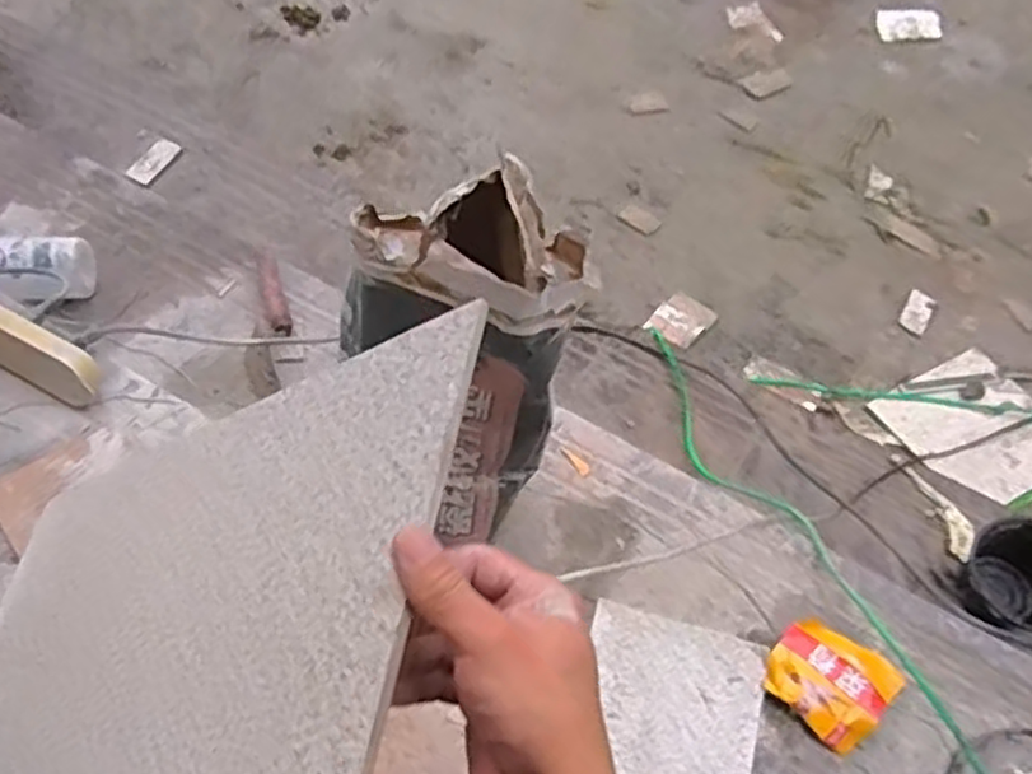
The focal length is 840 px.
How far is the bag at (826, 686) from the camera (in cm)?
99.6
